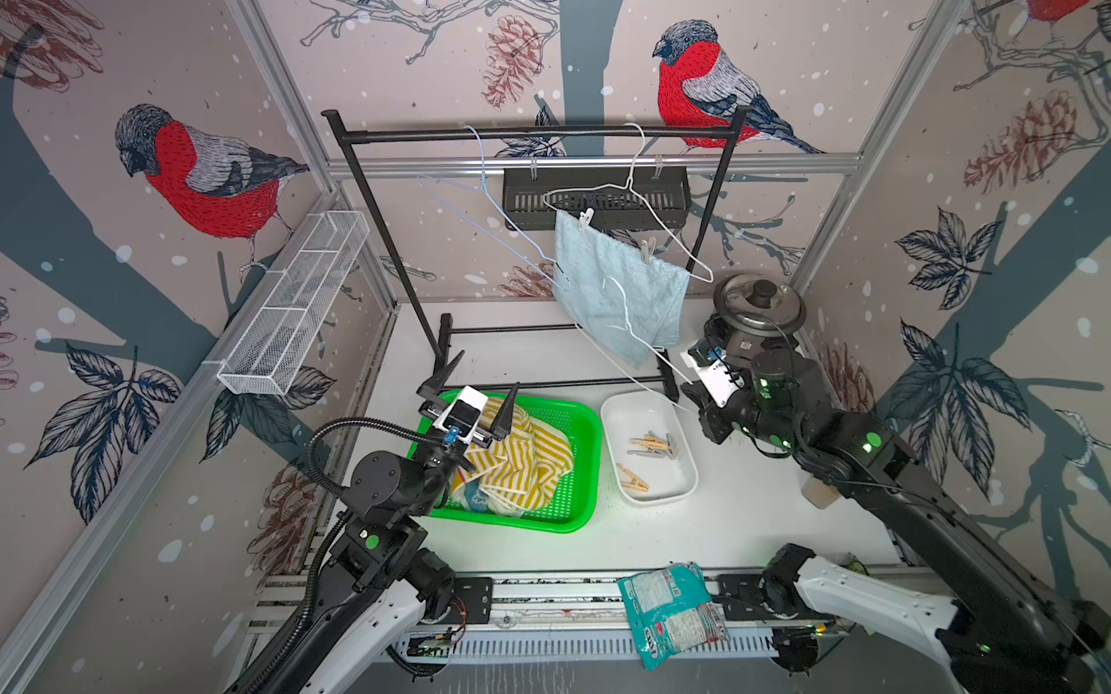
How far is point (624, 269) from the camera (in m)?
0.852
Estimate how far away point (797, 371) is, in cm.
46.4
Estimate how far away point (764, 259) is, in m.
1.192
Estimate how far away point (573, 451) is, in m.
0.929
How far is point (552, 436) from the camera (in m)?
0.913
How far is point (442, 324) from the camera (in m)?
1.165
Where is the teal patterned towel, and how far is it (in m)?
(472, 488), 0.860 m
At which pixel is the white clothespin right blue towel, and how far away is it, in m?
(647, 249), 0.763 m
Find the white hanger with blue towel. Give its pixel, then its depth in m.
(710, 278), 0.732 m
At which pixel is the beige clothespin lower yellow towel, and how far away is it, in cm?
(634, 482), 87.7 cm
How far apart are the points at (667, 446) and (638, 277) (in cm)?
37.0
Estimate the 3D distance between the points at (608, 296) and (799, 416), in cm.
53.7
